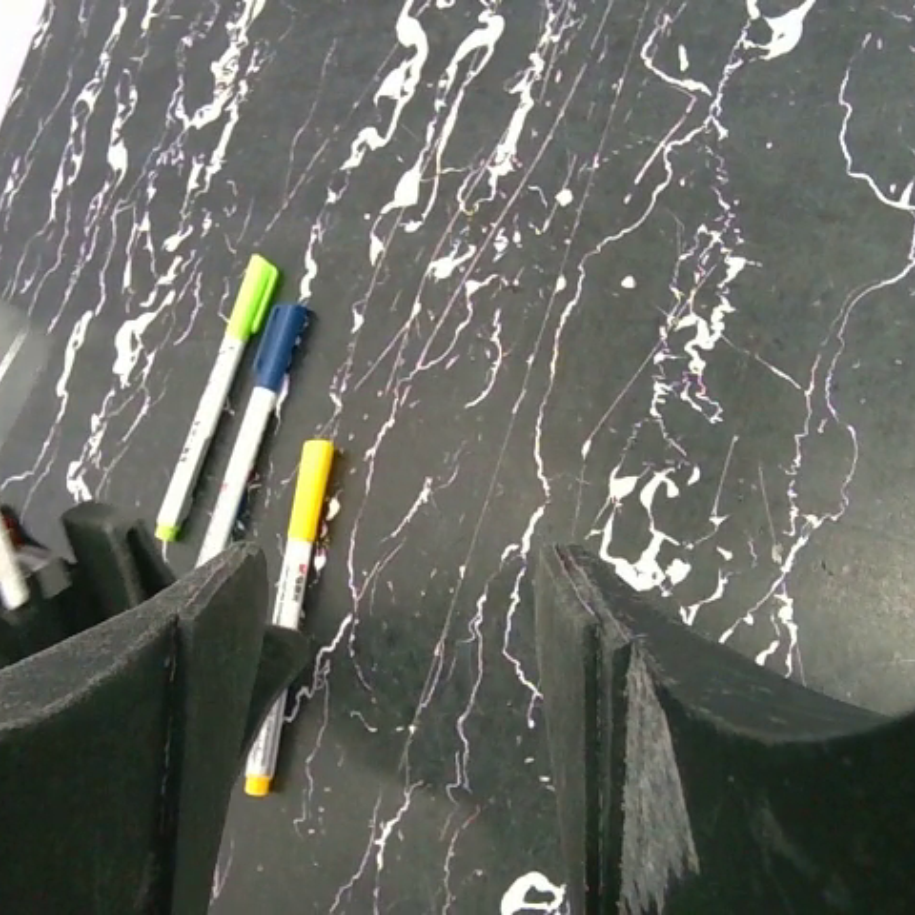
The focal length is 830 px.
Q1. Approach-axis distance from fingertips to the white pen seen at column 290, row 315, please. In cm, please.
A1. 20.7 cm.

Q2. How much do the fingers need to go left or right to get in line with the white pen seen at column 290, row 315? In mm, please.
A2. Roughly 57 mm left for the white pen seen at column 290, row 315.

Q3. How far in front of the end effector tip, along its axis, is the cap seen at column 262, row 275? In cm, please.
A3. Approximately 23.7 cm.

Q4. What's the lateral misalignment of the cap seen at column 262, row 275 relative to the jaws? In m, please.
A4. Looks like 0.074 m left.

